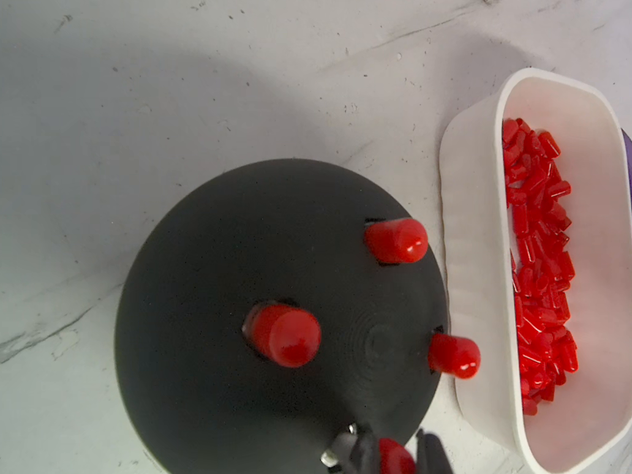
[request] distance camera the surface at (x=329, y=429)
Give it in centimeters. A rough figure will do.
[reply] About 11 cm.
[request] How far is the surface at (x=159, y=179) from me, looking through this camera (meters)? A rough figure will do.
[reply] Somewhere near 0.21 m.
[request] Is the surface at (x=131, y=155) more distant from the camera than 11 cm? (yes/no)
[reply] Yes.
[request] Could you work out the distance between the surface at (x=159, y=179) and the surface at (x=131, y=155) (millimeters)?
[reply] Roughly 14 mm in a straight line.
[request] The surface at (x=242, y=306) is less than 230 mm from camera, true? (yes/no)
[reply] Yes.
